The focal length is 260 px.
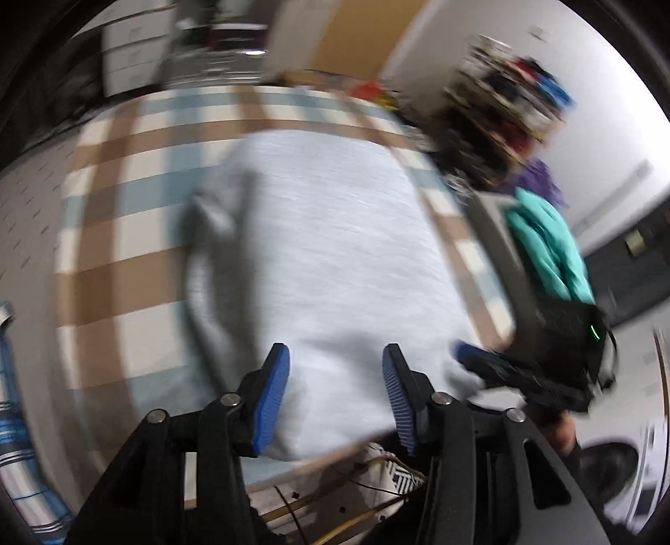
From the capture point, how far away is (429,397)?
3.18 inches

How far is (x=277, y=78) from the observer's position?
3.415 ft

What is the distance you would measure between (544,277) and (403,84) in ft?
6.570

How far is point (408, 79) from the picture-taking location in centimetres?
149.9

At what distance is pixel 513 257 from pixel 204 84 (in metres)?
1.280

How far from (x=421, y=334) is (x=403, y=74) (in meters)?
2.241

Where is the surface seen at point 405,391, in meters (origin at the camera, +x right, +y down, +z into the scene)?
(0.026, 0.038, 0.086)

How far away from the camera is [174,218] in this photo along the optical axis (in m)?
0.245

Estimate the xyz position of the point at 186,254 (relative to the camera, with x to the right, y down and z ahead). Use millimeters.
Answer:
(-153, -34, 234)

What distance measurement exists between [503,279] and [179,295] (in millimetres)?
501

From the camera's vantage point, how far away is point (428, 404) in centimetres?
7.7

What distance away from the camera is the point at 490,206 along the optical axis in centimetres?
43.5

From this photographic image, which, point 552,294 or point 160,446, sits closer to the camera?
point 160,446

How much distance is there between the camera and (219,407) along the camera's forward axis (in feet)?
0.241

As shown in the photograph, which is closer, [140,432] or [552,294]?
[140,432]

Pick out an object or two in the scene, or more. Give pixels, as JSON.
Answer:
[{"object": "light grey garment", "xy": [330, 251]}, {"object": "teal cloth", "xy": [544, 247]}]

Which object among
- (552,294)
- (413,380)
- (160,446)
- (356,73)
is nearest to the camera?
(160,446)

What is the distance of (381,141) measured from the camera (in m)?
0.474
